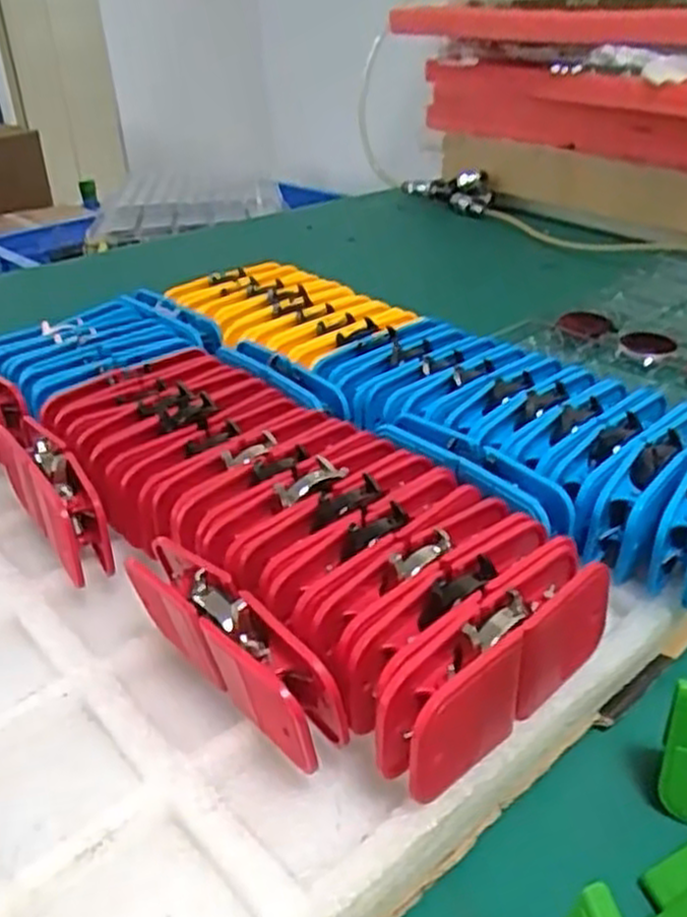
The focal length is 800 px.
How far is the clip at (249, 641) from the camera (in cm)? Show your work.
Opposite edges: (154, 552), (346, 742)
True span ≈ 10.3 cm
Apparent span = √((346 − 154)² + (742 − 552)²) = 270 px
Depth = focal length × true span / apparent span = 800 × 10.3 / 270 = 30.5 cm
